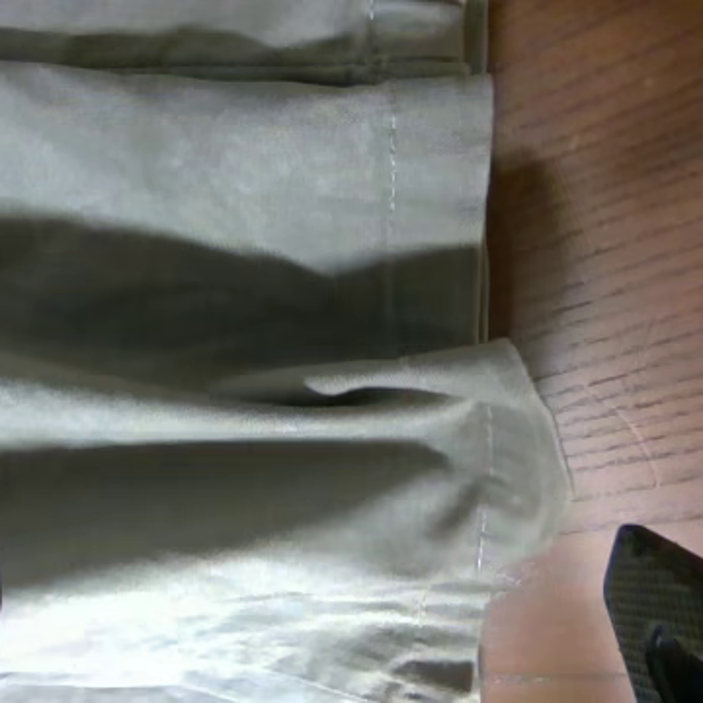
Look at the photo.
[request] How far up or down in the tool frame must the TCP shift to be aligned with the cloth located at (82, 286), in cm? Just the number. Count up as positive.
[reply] 2.1
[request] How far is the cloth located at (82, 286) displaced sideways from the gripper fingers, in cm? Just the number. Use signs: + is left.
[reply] 5.2
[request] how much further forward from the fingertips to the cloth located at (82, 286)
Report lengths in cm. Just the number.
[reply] 7.4
